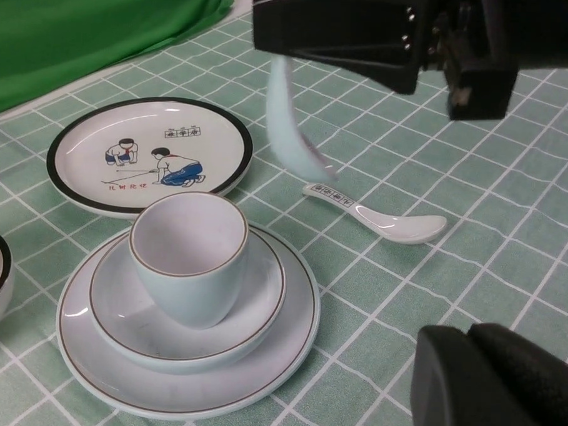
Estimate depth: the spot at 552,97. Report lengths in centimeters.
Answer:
66 centimeters
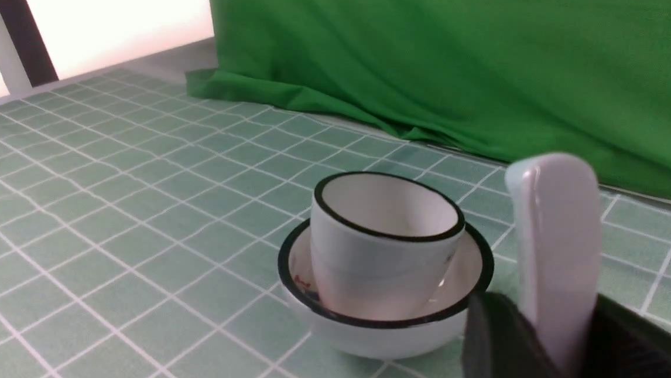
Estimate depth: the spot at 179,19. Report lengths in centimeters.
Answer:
166 centimeters
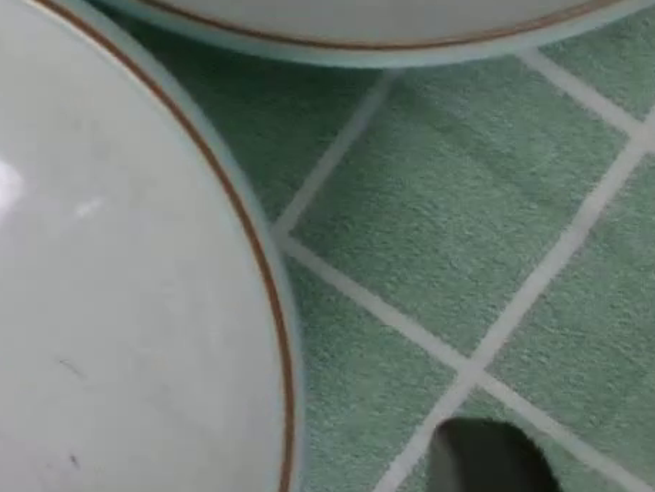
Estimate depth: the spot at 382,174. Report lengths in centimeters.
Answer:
21 centimeters
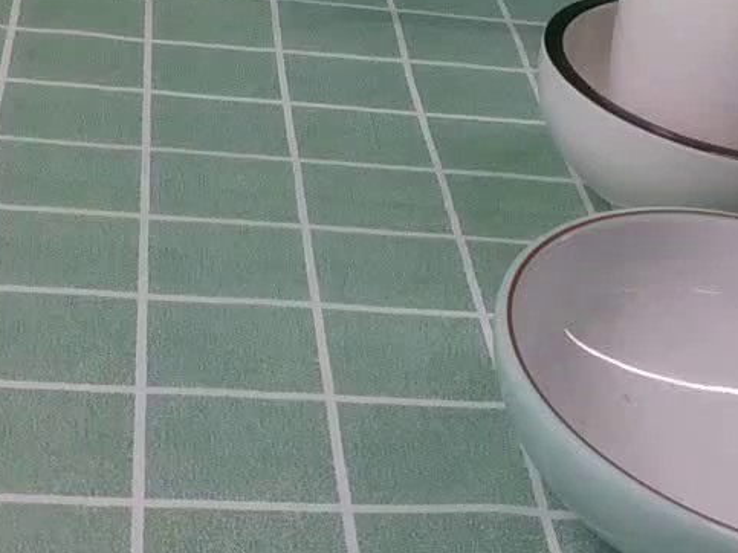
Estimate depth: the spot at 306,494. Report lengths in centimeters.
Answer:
31 centimeters
